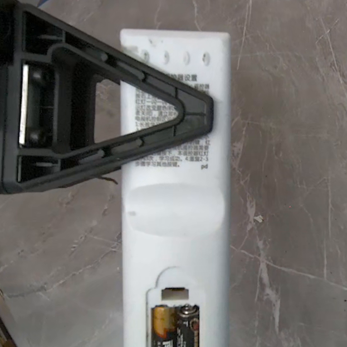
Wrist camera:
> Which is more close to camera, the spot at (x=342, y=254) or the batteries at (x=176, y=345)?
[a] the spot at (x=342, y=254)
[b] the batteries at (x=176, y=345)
[b] the batteries at (x=176, y=345)
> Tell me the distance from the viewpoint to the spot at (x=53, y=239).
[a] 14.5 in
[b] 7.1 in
[a] 14.5 in
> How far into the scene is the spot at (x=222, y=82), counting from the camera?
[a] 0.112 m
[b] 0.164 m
[b] 0.164 m
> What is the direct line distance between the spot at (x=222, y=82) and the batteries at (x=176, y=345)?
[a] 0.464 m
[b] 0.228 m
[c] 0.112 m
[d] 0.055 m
[c] 0.112 m
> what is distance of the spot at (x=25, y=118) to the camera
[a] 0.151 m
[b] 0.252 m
[a] 0.151 m
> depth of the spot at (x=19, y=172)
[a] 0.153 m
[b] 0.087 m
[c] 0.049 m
[a] 0.153 m
